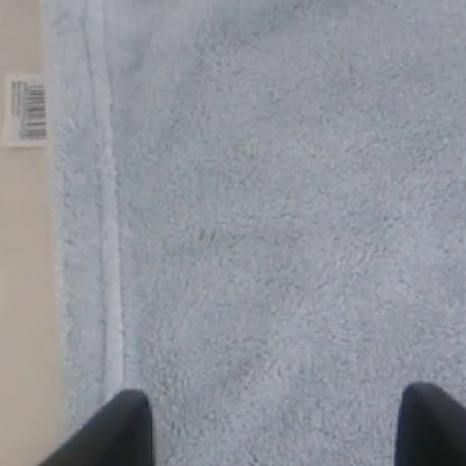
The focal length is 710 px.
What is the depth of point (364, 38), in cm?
24.7
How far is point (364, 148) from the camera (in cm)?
23.6
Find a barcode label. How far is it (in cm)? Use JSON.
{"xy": [23, 108], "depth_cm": 27.4}
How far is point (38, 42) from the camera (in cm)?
28.1
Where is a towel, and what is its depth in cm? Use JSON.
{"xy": [423, 212], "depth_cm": 22.6}
